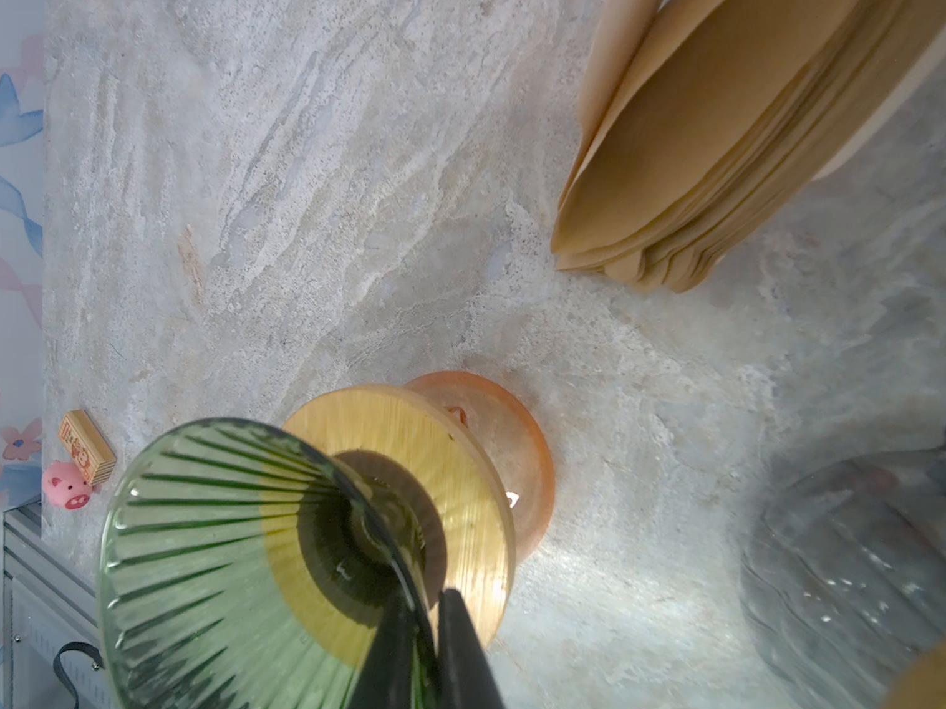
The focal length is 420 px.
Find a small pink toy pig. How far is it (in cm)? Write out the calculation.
Position in the image: (64, 486)
Endpoints: (50, 465), (79, 507)
Apparent span = √((79 − 50)² + (507 − 465)²) = 51 px
Real span ≈ 4.5 cm
Distance from the camera = focal length × real span ÷ apparent span = 420 × 4.5 ÷ 51 = 37.1 cm
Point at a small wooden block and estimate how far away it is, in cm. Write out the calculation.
Position in the image: (93, 457)
Endpoints: (65, 415), (107, 478)
Apparent span = √((107 − 65)² + (478 − 415)²) = 76 px
Real span ≈ 6.5 cm
Distance from the camera = focal length × real span ÷ apparent span = 420 × 6.5 ÷ 76 = 35.9 cm
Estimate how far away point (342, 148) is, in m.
0.250
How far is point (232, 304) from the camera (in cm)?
30.0
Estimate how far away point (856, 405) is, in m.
0.166
